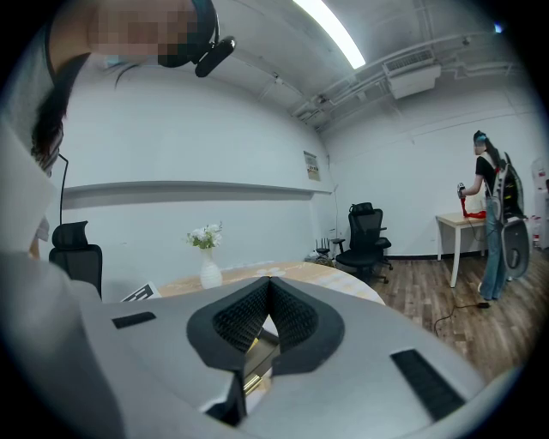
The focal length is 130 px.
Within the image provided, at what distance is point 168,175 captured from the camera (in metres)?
0.890

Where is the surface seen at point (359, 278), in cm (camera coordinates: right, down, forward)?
(112.3, 82.5, 141.4)

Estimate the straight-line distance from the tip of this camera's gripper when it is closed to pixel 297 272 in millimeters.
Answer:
600

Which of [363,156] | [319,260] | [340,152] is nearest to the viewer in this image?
[319,260]

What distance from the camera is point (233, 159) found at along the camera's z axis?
129.7cm

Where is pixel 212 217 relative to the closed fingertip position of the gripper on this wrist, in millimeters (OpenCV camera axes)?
(-608, -31, 1122)

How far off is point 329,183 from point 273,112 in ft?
5.764

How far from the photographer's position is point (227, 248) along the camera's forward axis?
1.285 meters

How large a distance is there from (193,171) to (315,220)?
1993 millimetres

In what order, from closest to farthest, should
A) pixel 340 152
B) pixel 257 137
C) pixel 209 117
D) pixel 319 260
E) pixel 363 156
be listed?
pixel 209 117 < pixel 257 137 < pixel 319 260 < pixel 363 156 < pixel 340 152

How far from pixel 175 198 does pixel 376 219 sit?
2307 mm

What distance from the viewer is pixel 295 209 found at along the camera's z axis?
2015 mm

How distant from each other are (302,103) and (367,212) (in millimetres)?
2157

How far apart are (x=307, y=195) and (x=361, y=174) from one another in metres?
1.198

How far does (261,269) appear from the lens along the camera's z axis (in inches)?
29.17

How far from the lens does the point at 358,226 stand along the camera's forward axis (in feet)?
5.496

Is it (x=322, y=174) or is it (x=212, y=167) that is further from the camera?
(x=322, y=174)

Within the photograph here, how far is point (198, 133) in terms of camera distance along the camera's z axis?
3.521 feet

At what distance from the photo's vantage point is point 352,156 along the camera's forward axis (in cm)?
227.3

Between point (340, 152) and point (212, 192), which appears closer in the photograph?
point (212, 192)

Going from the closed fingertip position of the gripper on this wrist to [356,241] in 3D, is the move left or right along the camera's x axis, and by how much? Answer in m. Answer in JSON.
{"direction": "right", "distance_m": 1.180}

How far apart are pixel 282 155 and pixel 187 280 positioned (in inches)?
71.81

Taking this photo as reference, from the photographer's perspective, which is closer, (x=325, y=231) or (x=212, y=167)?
(x=212, y=167)

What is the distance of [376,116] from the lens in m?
1.750

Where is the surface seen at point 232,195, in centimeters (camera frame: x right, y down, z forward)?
(-46.2, -21.4, 139.3)

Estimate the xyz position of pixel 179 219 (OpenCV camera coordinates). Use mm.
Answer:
(-856, 36, 1033)

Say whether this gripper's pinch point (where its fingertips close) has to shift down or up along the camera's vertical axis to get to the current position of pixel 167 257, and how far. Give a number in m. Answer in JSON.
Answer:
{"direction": "down", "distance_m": 0.320}
